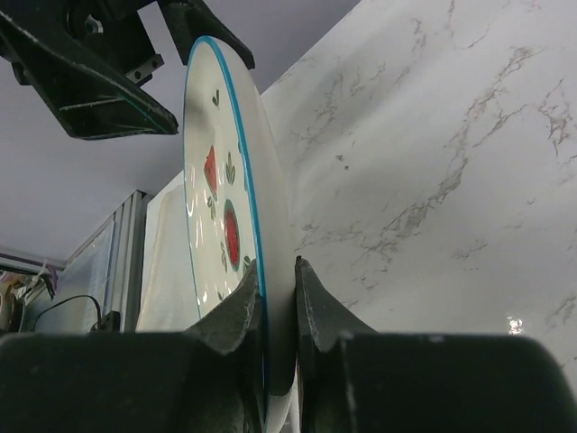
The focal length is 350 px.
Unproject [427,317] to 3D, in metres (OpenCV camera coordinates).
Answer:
(0.086, 0.061, 0.213)

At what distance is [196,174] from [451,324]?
191mm

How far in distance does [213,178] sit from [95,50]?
0.421 feet

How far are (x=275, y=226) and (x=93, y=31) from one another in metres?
0.24

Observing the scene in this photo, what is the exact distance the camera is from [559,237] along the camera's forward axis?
0.601ft

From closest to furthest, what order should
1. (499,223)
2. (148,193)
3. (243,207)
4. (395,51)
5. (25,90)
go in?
(243,207)
(499,223)
(395,51)
(25,90)
(148,193)

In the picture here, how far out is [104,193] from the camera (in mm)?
610

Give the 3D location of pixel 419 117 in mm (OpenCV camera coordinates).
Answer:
(102, -76, 270)

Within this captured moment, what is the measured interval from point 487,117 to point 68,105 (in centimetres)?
27.5

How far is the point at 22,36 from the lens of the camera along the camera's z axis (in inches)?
7.68

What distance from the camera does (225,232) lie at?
0.20m

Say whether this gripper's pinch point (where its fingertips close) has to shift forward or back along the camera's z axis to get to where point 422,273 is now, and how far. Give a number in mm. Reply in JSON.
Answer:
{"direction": "forward", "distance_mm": 76}

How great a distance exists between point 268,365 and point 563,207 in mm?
184

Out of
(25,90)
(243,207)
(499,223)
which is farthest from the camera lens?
(25,90)

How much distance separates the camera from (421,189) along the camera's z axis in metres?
0.25

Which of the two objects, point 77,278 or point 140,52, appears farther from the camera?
point 77,278

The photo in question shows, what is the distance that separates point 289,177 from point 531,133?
0.653 ft

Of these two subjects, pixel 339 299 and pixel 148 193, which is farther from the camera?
pixel 148 193

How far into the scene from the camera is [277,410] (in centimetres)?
9.9

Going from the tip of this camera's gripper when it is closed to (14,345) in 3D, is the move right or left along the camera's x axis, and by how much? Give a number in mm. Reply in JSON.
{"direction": "left", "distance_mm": 25}

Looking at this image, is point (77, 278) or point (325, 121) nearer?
point (325, 121)

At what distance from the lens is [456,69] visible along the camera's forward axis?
0.26 meters

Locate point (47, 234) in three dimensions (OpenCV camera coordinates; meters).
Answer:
(-0.455, 0.032, 0.664)

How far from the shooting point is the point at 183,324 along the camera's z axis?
1.193 ft

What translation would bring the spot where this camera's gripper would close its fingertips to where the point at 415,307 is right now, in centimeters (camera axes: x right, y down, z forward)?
(8.2, 3.6, 7.2)

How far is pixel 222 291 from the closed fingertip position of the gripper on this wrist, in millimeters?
78

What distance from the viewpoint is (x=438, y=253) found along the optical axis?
8.77 inches
